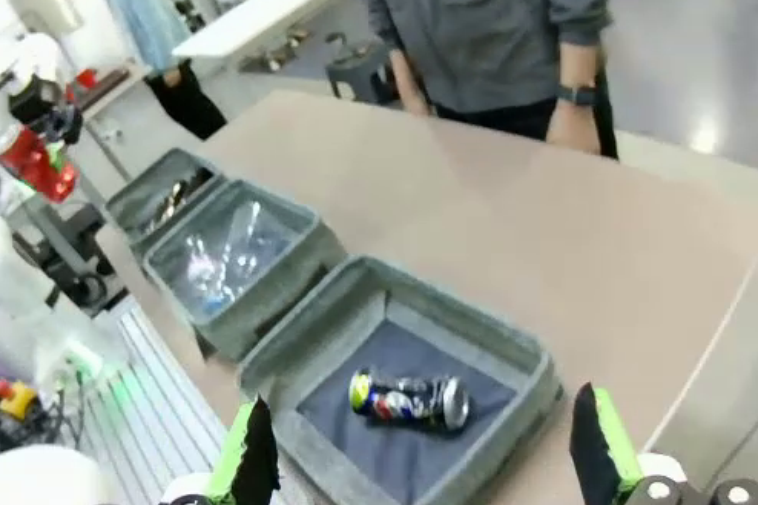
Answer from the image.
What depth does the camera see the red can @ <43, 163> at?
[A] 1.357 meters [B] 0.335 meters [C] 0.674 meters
[C]
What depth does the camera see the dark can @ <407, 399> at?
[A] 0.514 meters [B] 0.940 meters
[A]
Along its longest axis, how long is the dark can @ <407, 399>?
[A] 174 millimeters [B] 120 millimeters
[B]
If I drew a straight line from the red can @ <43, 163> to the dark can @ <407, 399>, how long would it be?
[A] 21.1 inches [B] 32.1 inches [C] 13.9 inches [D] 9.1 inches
[A]
